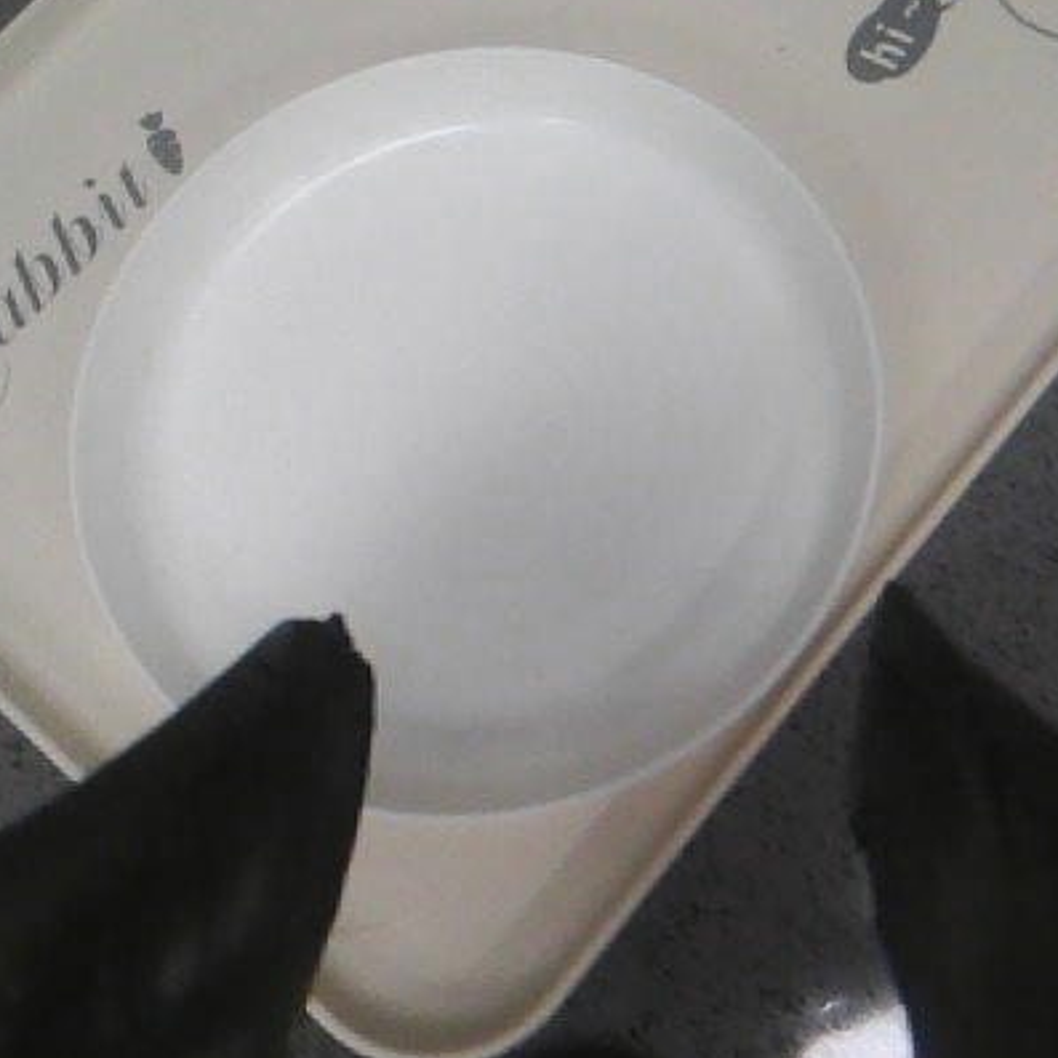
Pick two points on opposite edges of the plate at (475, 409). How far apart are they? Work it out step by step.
Real size ≈ 18.1 cm
Edges: (141, 241), (824, 609)
Apparent size = √((824 − 141)² + (609 − 241)²) = 776 px
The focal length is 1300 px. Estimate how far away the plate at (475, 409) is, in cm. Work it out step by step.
Distance = focal length × real size / apparent size = 1300 × 18.1 / 776 = 30.3 cm
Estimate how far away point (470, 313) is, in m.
0.32
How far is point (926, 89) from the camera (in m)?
0.33
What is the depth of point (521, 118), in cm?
32.6
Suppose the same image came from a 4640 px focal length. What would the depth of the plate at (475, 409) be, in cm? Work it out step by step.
Distance = focal length × real size / apparent size = 4640 × 18.1 / 776 = 108.2 cm
